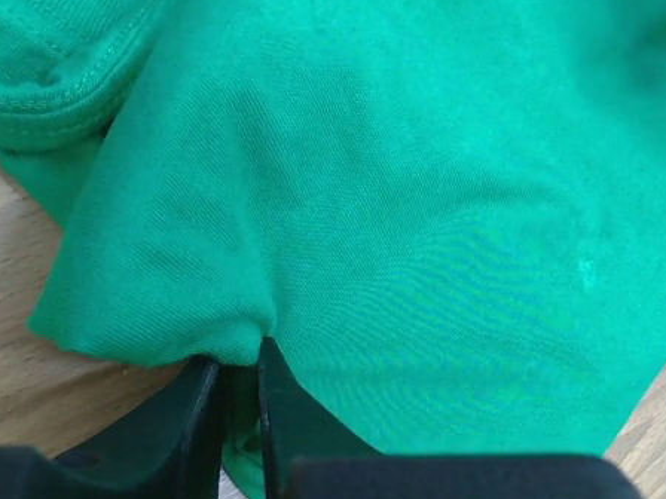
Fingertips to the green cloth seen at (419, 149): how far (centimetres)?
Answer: Approximately 7 centimetres.
